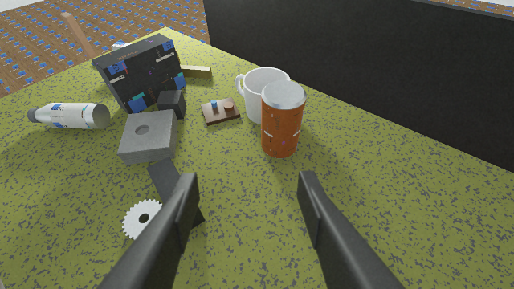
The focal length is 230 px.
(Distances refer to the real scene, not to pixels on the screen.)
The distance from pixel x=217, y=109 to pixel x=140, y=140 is 16 centimetres.
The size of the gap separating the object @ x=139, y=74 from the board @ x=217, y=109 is 9 centimetres.
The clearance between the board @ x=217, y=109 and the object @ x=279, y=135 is 7 centimetres.
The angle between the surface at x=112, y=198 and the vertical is 90 degrees.
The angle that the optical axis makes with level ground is 50 degrees.
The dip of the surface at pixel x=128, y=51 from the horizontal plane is 0 degrees.
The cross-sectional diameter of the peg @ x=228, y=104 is 2 centimetres.
